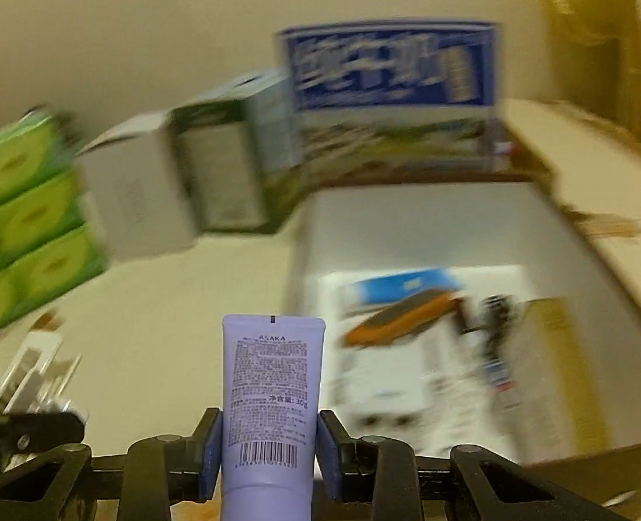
Distance of the barcode label located at (269, 453) from the lens, in cm?
12.0 centimeters.
Distance of the spot at (244, 214) from the lens, in cm?
60.9 centimeters.
Distance of the spot at (262, 197) from the lens, in cm?
58.7 centimeters.
Distance of the spot at (417, 27) from the lens, in cm?
38.9 centimeters.
